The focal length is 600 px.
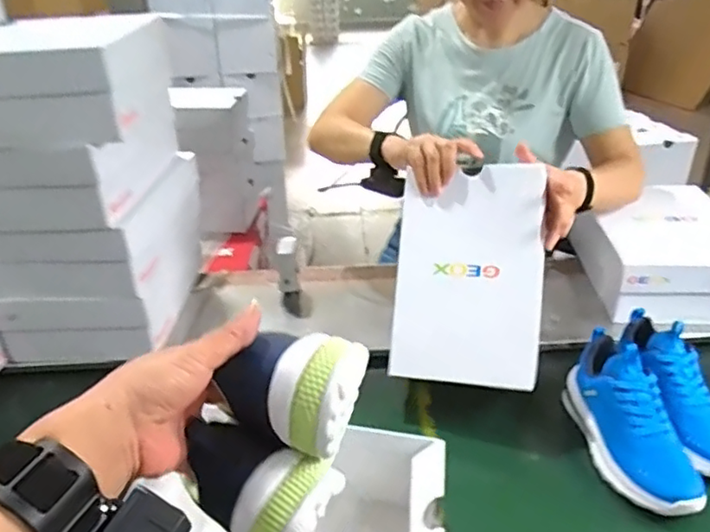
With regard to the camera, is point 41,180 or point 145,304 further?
point 145,304

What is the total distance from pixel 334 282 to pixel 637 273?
51.3 centimetres

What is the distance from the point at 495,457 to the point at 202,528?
35.3 cm

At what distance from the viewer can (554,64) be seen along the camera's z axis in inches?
42.43

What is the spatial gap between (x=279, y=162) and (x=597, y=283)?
1.449m

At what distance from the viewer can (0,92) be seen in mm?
722

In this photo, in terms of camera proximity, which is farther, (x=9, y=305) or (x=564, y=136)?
(x=564, y=136)

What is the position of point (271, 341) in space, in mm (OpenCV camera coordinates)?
(-53, 48, 387)

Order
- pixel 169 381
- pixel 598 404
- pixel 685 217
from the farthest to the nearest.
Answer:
1. pixel 685 217
2. pixel 598 404
3. pixel 169 381

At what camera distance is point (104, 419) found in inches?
12.53

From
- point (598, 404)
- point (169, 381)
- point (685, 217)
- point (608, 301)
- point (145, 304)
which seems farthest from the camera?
point (685, 217)

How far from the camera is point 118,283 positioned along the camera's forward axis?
0.850 meters

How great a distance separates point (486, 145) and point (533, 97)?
0.380 feet

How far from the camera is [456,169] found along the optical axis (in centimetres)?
84.2

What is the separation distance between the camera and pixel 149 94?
0.848 metres

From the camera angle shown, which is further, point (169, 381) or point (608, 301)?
point (608, 301)

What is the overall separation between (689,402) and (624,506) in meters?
0.158

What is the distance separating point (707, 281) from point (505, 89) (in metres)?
0.466

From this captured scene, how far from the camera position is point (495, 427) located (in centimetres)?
86.9

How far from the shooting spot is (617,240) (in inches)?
39.30

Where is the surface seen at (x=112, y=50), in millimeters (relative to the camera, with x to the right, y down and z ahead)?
(-292, -260, 729)

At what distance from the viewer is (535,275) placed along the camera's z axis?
78.8 centimetres

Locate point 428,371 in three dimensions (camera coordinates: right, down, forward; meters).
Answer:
(0.099, 0.142, 0.813)
